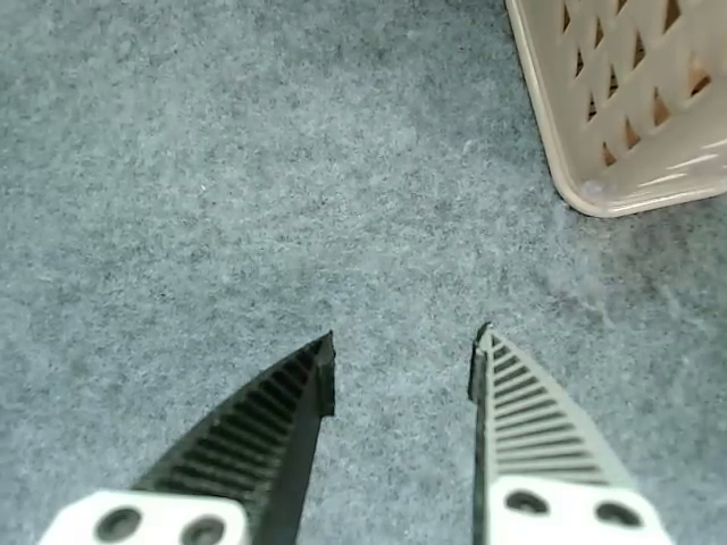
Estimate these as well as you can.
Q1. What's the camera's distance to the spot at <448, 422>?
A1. 7.1 inches

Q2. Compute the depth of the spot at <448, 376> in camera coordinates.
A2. 7.2 inches

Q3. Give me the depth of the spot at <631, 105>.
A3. 5.4 inches

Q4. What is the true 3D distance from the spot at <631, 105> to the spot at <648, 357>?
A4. 3.5 inches

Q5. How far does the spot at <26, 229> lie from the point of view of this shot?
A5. 7.8 inches

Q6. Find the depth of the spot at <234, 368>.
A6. 7.3 inches

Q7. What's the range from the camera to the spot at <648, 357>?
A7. 7.1 inches

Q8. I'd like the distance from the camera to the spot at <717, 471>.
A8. 6.8 inches

